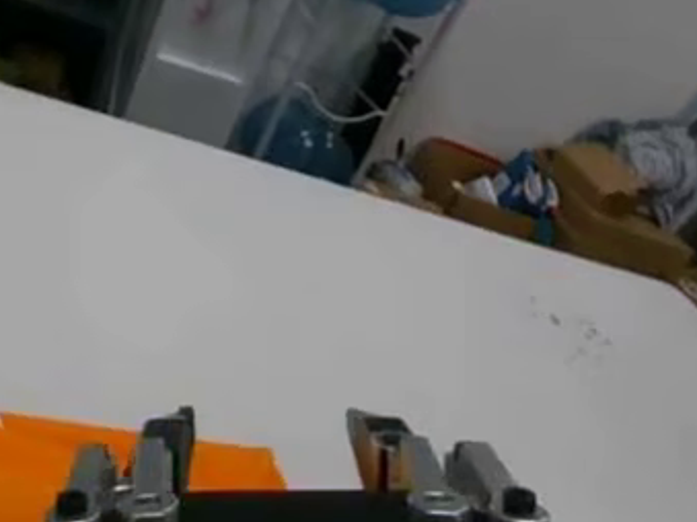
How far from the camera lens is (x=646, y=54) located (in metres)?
2.535

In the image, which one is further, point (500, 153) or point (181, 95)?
point (500, 153)

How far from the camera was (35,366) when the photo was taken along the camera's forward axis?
14.22 inches

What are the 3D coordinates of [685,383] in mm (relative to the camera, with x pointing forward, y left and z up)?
(781, -352, -130)

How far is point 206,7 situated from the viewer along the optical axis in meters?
1.582

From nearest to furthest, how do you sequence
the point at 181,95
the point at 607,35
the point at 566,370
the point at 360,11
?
the point at 566,370 < the point at 181,95 < the point at 360,11 < the point at 607,35

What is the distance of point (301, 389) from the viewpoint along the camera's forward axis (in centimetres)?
46.3

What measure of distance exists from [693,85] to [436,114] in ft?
3.228

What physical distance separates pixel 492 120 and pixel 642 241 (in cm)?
64.5

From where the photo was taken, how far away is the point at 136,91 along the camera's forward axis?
163.6 centimetres

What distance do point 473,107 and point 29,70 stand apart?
4.883ft

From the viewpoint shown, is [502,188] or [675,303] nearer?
[675,303]

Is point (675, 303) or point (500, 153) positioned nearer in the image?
point (675, 303)

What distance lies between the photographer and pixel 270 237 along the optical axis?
587 millimetres

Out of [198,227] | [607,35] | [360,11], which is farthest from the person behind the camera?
[607,35]

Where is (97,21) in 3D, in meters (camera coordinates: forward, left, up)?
(1.571, 0.610, 0.584)

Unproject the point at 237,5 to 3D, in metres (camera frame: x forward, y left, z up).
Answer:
(1.602, 0.269, 0.613)

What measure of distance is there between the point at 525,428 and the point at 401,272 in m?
0.176

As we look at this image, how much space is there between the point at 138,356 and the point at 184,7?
4.435 ft

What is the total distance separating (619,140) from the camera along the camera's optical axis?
2.622 meters

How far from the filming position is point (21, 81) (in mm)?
1733

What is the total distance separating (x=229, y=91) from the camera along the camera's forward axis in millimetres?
1720

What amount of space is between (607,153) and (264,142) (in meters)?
1.362
